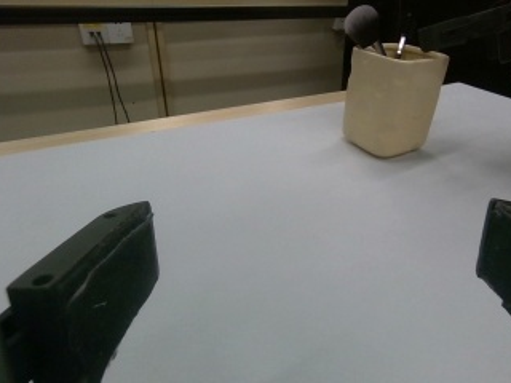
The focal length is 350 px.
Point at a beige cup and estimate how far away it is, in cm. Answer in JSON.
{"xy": [393, 85], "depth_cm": 34.3}
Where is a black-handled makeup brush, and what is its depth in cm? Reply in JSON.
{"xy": [361, 23], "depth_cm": 35.3}
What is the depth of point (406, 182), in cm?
35.1
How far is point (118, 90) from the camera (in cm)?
137.4
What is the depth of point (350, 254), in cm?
26.0
